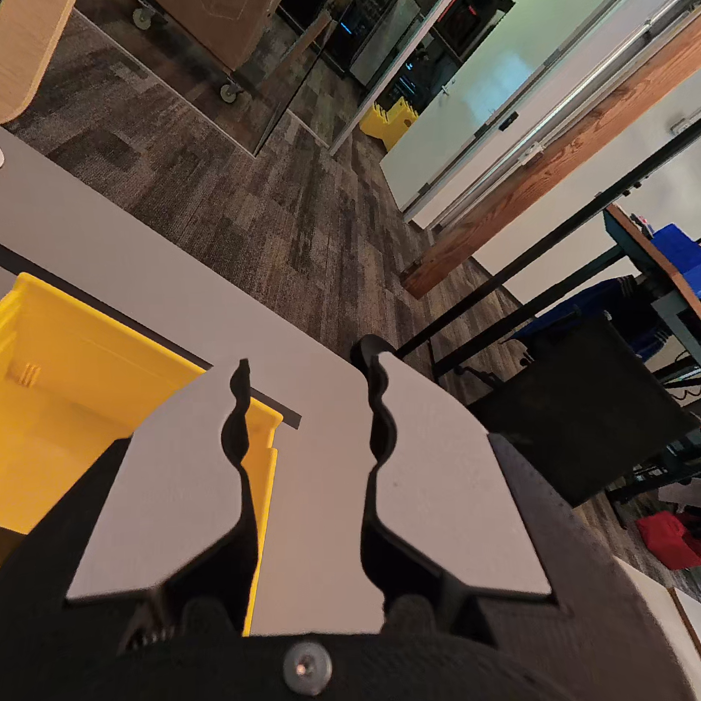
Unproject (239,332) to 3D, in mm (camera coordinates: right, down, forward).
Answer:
(-149, -18, 518)

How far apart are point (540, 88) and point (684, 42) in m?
1.387

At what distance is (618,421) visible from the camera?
3.788 ft

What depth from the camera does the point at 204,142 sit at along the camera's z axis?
229.0 centimetres

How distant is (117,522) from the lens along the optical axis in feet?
0.218

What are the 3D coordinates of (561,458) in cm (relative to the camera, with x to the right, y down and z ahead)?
(58.1, 31.9, 118.9)

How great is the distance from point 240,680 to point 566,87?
4.378 m

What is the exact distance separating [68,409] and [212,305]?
230 millimetres

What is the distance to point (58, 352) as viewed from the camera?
0.286 meters

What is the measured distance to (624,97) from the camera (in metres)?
2.380

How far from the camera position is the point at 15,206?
38.8 centimetres

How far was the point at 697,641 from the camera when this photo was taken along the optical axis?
113.7cm

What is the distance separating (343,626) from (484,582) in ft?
1.318

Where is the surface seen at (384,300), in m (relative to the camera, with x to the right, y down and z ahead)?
(0.189, -0.301, 2.753)

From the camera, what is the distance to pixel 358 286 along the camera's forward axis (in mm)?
2596

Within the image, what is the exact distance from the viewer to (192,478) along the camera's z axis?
0.077 metres
